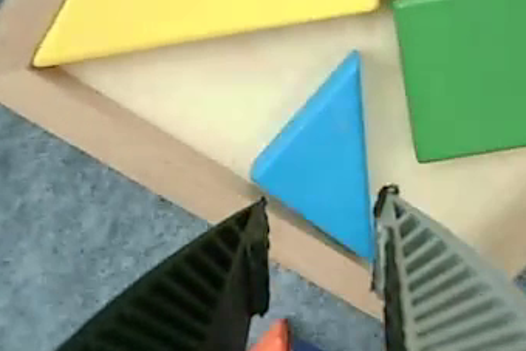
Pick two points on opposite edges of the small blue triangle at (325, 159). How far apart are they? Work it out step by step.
Physical size ≈ 2.4 cm
Edge pixels: (253, 165), (366, 157)
Size in the image = sqrt((366 - 253)^2 + (165 - 157)^2) = 113 px
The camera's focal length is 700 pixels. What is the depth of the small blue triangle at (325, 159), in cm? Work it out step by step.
Depth = focal length * physical size / size in the image = 700 * 2.4 / 113 = 14.9 cm
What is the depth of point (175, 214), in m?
0.160
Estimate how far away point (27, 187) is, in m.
0.159
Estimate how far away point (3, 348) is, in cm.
17.8
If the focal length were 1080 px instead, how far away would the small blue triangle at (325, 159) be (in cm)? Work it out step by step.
Depth = focal length * physical size / size in the image = 1080 * 2.4 / 113 = 22.9 cm
